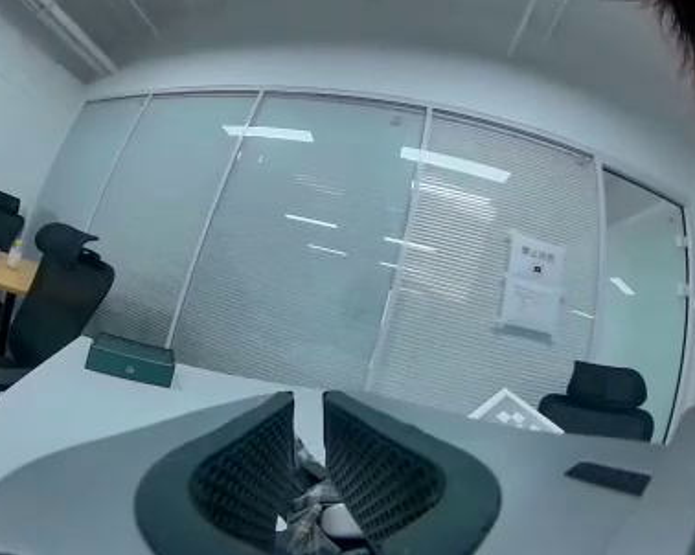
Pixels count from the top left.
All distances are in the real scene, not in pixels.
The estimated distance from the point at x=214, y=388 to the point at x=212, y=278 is 2.4 feet.
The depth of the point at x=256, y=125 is 4.9 feet.
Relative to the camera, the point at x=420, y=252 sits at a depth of 4.3 feet.
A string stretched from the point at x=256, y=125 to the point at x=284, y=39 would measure 2.7 feet.
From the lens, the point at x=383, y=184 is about 4.5 feet away.
